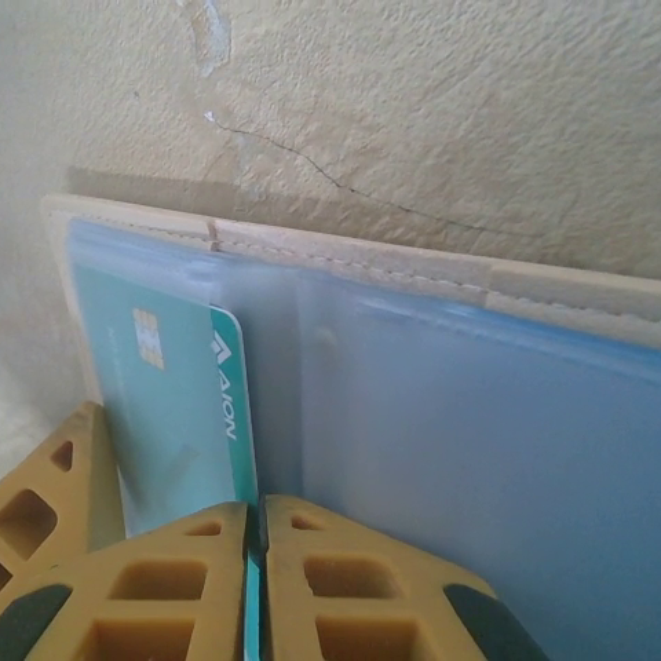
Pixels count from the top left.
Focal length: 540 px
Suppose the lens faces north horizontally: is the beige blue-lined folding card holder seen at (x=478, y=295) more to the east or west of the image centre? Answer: east
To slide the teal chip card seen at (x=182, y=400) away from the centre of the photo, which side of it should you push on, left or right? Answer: right
